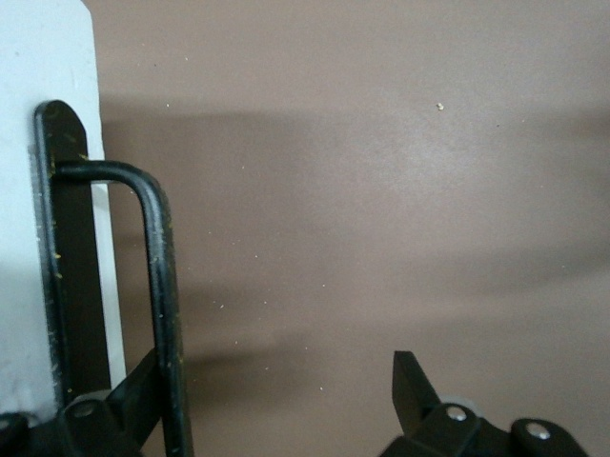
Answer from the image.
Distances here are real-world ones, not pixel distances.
### Judging from the image, how far is the spot at <566, 172> from the spot at <433, 120>? Roughly is fine.
The vector from the spot at <566, 172> to the spot at <433, 120> has a length of 118 millimeters.

### Now find how far the handle @ <160, 287> is from the spot at <78, 316>. Roughly is fine. If something is missing from the image, reply NOT_FOUND.
The estimated distance from the handle @ <160, 287> to the spot at <78, 316> is 34 millimeters.

